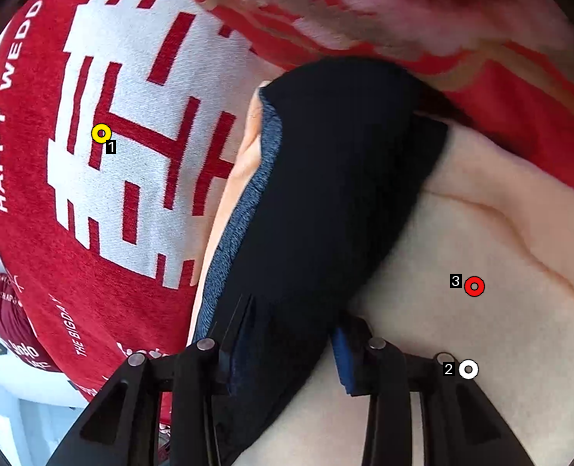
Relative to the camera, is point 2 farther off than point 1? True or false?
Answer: false
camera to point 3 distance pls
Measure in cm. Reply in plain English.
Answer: That's 6.8 centimeters.
